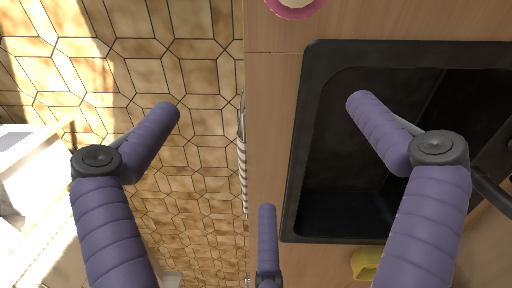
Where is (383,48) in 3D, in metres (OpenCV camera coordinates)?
(0.186, -0.139, 0.308)

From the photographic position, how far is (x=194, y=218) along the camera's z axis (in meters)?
2.176

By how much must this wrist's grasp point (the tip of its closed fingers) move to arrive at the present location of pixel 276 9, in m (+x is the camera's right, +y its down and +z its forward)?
(0.012, -0.110, 0.039)

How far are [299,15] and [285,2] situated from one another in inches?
0.74

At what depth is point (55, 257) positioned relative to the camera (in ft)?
4.345

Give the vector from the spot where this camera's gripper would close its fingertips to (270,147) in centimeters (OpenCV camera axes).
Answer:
(2.5, 0.4, 30.1)

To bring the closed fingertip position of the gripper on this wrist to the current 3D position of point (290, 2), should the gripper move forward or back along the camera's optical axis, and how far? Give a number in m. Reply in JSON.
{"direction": "forward", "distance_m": 0.027}

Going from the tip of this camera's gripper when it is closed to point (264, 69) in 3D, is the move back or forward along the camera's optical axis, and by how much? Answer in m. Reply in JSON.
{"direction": "forward", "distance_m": 0.205}

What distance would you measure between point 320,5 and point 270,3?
3.9 centimetres

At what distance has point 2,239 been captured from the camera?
45.11 inches

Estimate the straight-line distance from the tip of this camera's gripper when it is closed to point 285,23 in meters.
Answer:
0.241

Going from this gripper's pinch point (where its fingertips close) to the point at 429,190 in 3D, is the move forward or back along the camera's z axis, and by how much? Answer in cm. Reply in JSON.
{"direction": "back", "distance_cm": 7.4}

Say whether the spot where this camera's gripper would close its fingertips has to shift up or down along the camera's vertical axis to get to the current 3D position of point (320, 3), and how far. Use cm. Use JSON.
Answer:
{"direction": "up", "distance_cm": 11.3}

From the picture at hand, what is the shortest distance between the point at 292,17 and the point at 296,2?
0.054 ft

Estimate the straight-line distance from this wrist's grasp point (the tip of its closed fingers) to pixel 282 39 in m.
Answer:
0.238

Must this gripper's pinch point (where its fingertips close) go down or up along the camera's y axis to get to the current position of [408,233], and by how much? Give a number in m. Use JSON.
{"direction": "down", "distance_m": 0.020}

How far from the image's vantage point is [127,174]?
0.076 m

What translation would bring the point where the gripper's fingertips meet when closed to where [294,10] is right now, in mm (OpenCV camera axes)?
(26, -109, 39)

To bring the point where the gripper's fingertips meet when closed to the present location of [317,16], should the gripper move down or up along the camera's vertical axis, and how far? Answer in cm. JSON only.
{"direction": "up", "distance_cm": 17.7}

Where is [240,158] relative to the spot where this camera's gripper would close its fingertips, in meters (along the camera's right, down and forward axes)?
(-0.045, 0.035, 0.420)
